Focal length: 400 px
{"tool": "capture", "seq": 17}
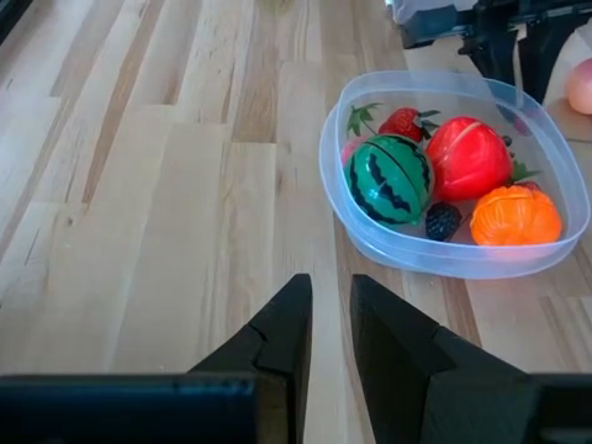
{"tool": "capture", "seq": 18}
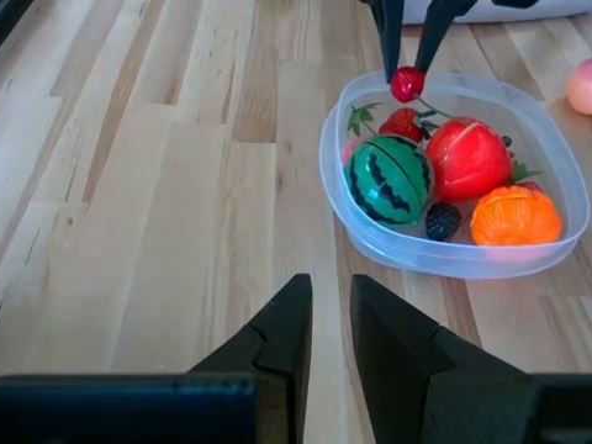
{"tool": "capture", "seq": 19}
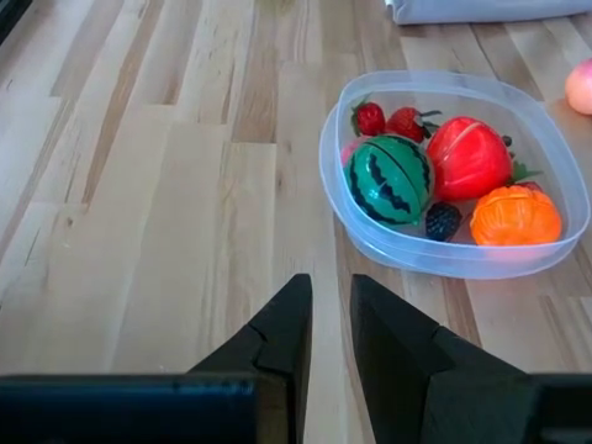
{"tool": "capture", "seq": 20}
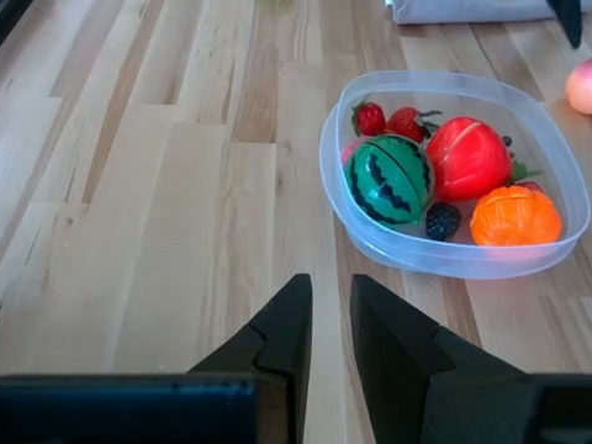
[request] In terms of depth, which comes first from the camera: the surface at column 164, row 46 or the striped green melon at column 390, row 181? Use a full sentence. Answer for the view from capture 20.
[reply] Between the surface at column 164, row 46 and the striped green melon at column 390, row 181, the one more in the foreground is the striped green melon at column 390, row 181.
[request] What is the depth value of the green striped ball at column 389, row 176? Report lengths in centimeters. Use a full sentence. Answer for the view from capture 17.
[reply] The green striped ball at column 389, row 176 appears at a camera distance of 24 cm.
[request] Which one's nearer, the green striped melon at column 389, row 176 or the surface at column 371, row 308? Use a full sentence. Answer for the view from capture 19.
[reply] Weighing the green striped melon at column 389, row 176 against the surface at column 371, row 308 for camera distance, the nearer is the surface at column 371, row 308.
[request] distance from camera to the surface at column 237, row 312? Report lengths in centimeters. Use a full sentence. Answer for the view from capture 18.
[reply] From the lens, the surface at column 237, row 312 is about 25 cm away.
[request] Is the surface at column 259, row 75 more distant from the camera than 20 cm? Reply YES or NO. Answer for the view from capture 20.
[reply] YES.
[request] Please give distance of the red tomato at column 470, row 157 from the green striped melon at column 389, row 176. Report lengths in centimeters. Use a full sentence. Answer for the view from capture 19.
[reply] The estimated distance from the green striped melon at column 389, row 176 to the red tomato at column 470, row 157 is 6 cm.
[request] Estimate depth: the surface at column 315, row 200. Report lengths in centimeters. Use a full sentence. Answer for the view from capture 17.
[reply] Looking through the camera, the surface at column 315, row 200 is about 30 cm away.
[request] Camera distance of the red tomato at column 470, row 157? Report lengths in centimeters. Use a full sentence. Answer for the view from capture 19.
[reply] Seen from the camera, the red tomato at column 470, row 157 lies at a depth of 25 cm.
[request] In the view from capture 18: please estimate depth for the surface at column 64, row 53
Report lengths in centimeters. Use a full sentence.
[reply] The camera depth at the surface at column 64, row 53 is 39 cm.
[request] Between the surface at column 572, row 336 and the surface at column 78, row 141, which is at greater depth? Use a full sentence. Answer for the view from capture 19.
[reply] Between the surface at column 572, row 336 and the surface at column 78, row 141, the object deeper in the scene is the surface at column 78, row 141.
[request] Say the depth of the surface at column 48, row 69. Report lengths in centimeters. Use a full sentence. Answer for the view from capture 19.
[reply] Judging by eye, the surface at column 48, row 69 is 38 cm from the camera.
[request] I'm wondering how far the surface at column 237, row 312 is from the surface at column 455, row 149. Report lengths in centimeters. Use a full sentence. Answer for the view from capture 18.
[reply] Going straight from the surface at column 455, row 149 to the surface at column 237, row 312 covers 17 cm.
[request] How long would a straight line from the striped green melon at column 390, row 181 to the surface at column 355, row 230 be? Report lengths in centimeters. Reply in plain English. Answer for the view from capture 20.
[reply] Straight-line distance, the striped green melon at column 390, row 181 to the surface at column 355, row 230: 5 cm.
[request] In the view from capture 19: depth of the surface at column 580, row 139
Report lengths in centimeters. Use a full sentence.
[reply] In camera coordinates, the surface at column 580, row 139 has a depth of 36 cm.
